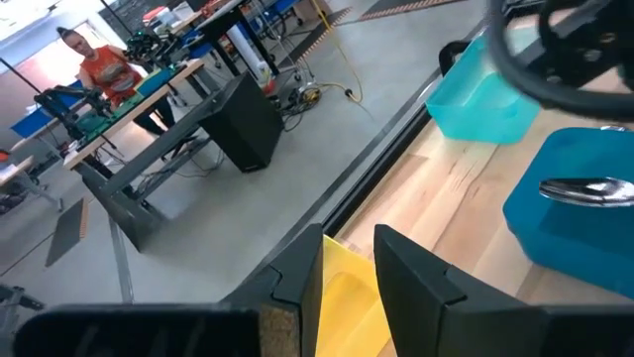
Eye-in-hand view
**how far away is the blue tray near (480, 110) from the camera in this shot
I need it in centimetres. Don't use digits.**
Forty centimetres

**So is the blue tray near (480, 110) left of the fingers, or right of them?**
Right

